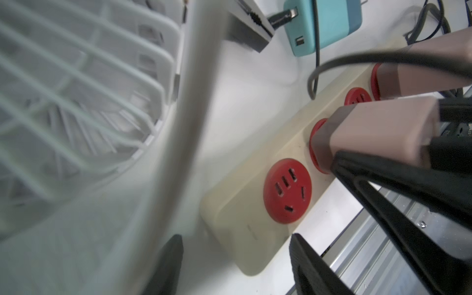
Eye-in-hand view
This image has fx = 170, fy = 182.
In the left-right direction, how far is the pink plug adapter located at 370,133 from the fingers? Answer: Right 6.5 cm.
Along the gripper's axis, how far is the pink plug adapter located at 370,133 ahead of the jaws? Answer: 1.2 cm.
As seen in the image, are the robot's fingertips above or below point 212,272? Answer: Above.
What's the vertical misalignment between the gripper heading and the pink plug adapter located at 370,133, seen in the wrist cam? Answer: Up 5.7 cm.
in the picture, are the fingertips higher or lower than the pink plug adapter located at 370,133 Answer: Lower.
